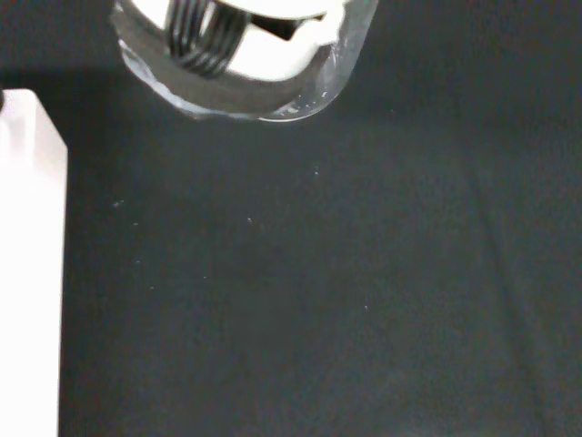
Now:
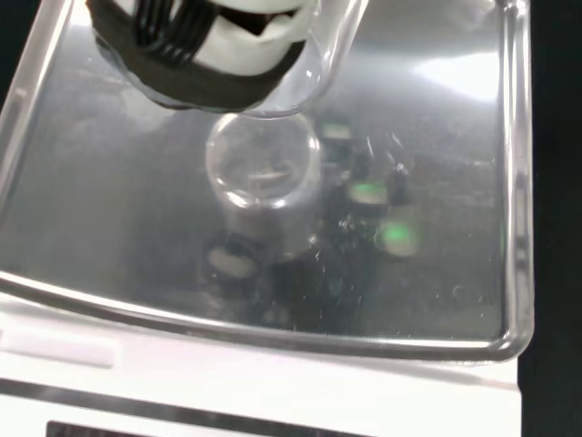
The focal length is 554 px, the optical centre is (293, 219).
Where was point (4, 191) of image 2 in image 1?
out of view
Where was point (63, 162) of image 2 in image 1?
out of view
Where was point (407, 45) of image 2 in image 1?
out of view
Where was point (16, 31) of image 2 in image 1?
out of view
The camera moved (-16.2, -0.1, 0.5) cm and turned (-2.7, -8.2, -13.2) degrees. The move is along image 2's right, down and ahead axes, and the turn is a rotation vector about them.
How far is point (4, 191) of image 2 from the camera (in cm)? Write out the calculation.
Same point in image 1: out of view, so can't triangulate
Estimated depth ≈ 24.2 cm
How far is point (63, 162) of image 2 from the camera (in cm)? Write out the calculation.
Same point in image 1: out of view, so can't triangulate
Estimated depth ≈ 25.2 cm
